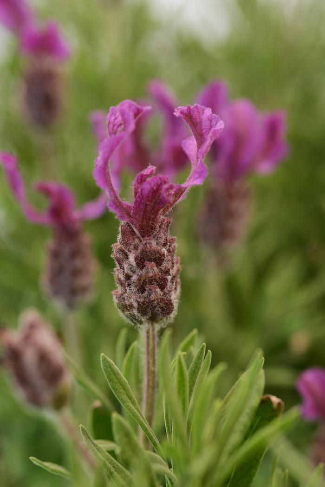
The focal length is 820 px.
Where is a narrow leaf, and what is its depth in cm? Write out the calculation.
Position in the image: (128, 399)
Opposite edges: (101, 354), (162, 455)
Size in the image = √((162 - 101)² + (455 - 354)²) = 118 px
Real size ≈ 2.1 cm
Depth = focal length × real size / size in the image = 820 × 2.1 / 118 = 14.6 cm
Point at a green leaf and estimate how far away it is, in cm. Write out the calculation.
Position in the image: (170, 388)
Opposite edges: (165, 331), (184, 444)
Size in the image = √((184 - 165)² + (444 - 331)²) = 115 px
Real size ≈ 1.8 cm
Depth = focal length × real size / size in the image = 820 × 1.8 / 115 = 12.8 cm
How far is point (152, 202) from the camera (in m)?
0.150
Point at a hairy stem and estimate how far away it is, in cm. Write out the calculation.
Position in the image: (149, 372)
Opposite edges: (149, 424), (150, 322)
Size in the image = √((150 - 149)² + (424 - 322)²) = 102 px
Real size ≈ 1.9 cm
Depth = focal length × real size / size in the image = 820 × 1.9 / 102 = 15.3 cm
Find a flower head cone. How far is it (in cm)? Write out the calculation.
Position in the image: (148, 215)
Opposite edges: (139, 324), (178, 108)
Size in the image = √((178 - 139)² + (324 - 108)²) = 219 px
Real size ≈ 4.1 cm
Depth = focal length × real size / size in the image = 820 × 4.1 / 219 = 15.4 cm
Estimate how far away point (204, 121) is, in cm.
14.7
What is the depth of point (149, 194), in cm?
14.9
